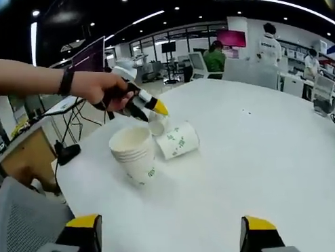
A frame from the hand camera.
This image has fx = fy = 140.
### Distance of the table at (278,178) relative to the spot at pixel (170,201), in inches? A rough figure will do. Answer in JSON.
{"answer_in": 9}

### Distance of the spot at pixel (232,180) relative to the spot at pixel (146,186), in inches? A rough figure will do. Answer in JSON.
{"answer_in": 7}

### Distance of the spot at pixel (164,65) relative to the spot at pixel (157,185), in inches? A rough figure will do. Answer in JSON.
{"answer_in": 213}

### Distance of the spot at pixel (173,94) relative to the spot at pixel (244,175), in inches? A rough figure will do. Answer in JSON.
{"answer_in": 24}

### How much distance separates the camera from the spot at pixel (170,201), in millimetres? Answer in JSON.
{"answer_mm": 225}

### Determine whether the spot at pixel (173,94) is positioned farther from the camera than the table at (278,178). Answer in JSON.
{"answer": true}

